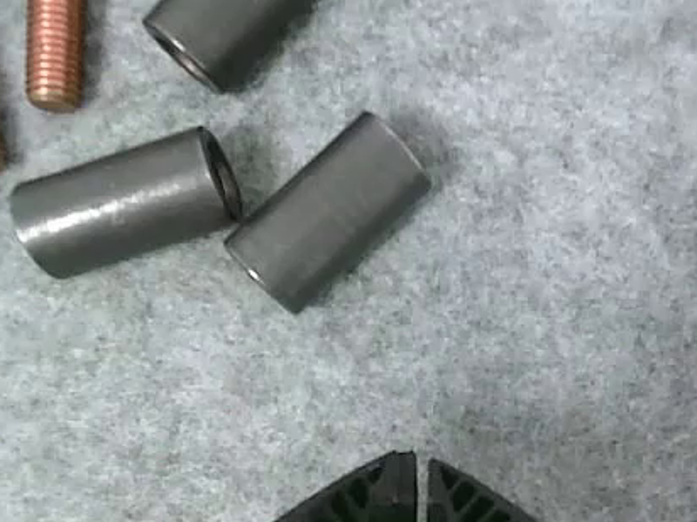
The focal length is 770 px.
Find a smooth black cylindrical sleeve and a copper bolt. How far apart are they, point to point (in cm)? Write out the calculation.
Smooth black cylindrical sleeve: pixel (166, 191), depth: about 12.8 cm
Copper bolt: pixel (53, 51), depth: about 13.9 cm
Gap in the image plane: about 3.6 cm
Depth gap = 13.9 - 12.8 = 1.1 cm
Distance = sqrt(gap in the image plane^2 + depth gap^2) = sqrt(3.6^2 + 1.1^2) = 3.8 cm
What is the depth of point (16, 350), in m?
0.141
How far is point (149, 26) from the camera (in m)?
0.132
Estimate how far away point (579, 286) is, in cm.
13.9
